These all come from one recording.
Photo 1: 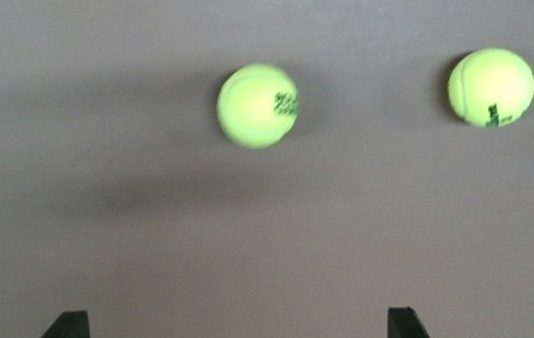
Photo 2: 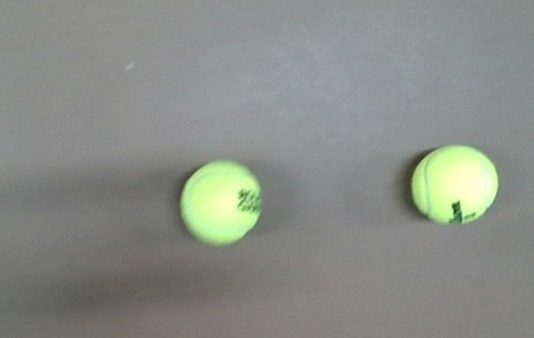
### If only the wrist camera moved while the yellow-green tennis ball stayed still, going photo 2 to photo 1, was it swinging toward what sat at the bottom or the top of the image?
The bottom

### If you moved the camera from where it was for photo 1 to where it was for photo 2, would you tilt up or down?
Up

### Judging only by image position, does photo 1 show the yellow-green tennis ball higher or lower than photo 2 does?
Higher

